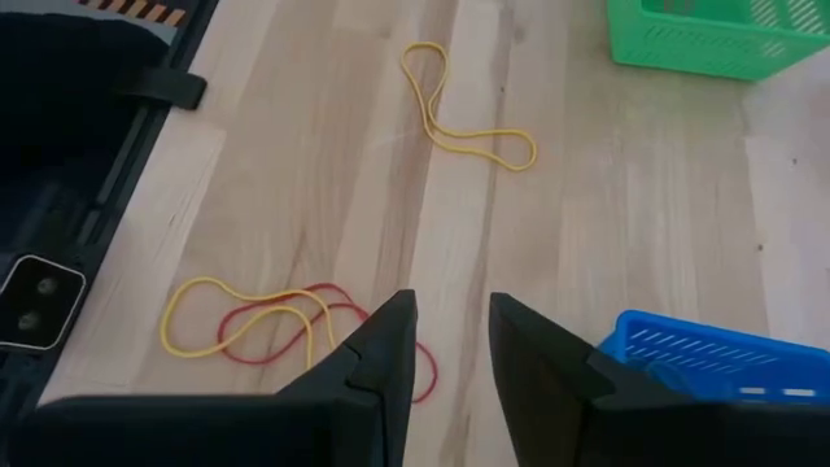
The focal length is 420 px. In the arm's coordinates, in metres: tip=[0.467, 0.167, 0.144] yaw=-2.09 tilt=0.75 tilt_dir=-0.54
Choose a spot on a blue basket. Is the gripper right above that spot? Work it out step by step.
Blue basket: pixel (716, 363)
Spot straight below the gripper: (428, 362)
Error right in the image ~ 0.161 m
Error up in the image ~ -0.001 m
Image right, in the arm's axes = (cos(yaw), sin(yaw)) = (cos(-2.09), sin(-2.09)) = (-0.496, -0.868)
Image up, in the arm's axes = (-sin(yaw), cos(yaw)) = (0.868, -0.496)
Move = error right * image right + error up * image up = 0.161 * (-0.496, -0.868) + (-0.001) * (0.868, -0.496) = (-0.081, -0.139) m
Goal = tip + move = (0.467, 0.167) + (-0.081, -0.139) = (0.386, 0.028) m
Distance to move = sqrt((-0.081)**2 + (-0.139)**2) = 0.161 m
Lined up (within 0.02 m)? 0.161 >= 0.02, so no
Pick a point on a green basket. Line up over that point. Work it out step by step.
Green basket: pixel (739, 39)
Spot straight below the gripper: (428, 362)
Error right in the image ~ 0.219 m
Error up in the image ~ 0.215 m
Image right, in the arm's axes = (cos(yaw), sin(yaw)) = (cos(-2.09), sin(-2.09)) = (-0.496, -0.868)
Image up, in the arm's axes = (-sin(yaw), cos(yaw)) = (0.868, -0.496)
Move = error right * image right + error up * image up = 0.219 * (-0.496, -0.868) + 0.215 * (0.868, -0.496) = (0.078, -0.297) m
Goal = tip + move = (0.467, 0.167) + (0.078, -0.297) = (0.545, -0.130) m
Distance to move = sqrt(0.078**2 + (-0.297)**2) = 0.307 m
Lined up to begin with (within 0.02 m)? 0.307 >= 0.02, so no
